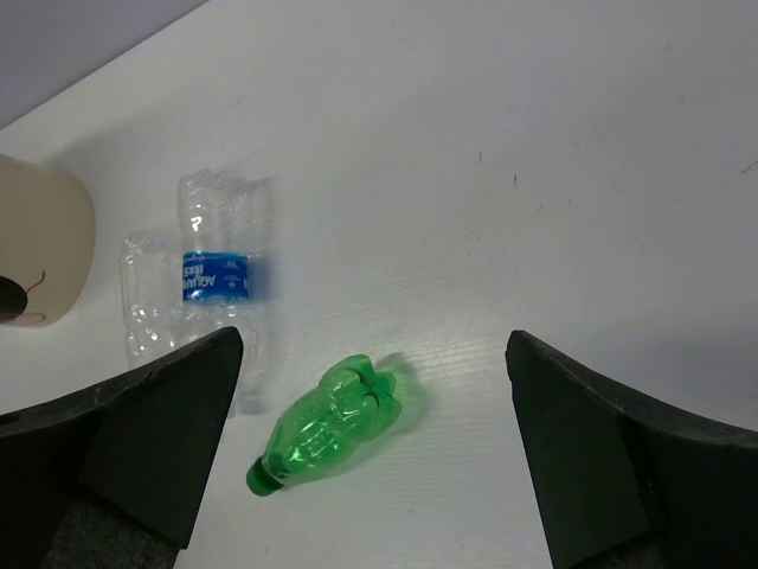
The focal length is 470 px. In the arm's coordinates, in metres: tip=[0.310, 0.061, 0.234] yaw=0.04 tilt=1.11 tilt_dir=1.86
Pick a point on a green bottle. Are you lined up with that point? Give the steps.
Green bottle: pixel (351, 408)
Spot straight below the gripper: (513, 354)
Offset right in the image: about -0.103 m
Offset up in the image: about -0.038 m
Image right, in the arm's axes = (cos(yaw), sin(yaw)) = (cos(0.04), sin(0.04)) = (0.999, 0.040)
Image up, in the arm's axes = (-sin(yaw), cos(yaw)) = (-0.040, 0.999)
Move = offset right * image right + offset up * image up = -0.103 * (0.999, 0.040) + (-0.038) * (-0.040, 0.999) = (-0.101, -0.042) m
New position = tip + move = (0.310, 0.061) + (-0.101, -0.042) = (0.209, 0.019) m
Distance to move = sqrt((-0.101)^2 + (-0.042)^2) = 0.109 m
Lined up (within 0.02 m)? 0.109 >= 0.02, so no
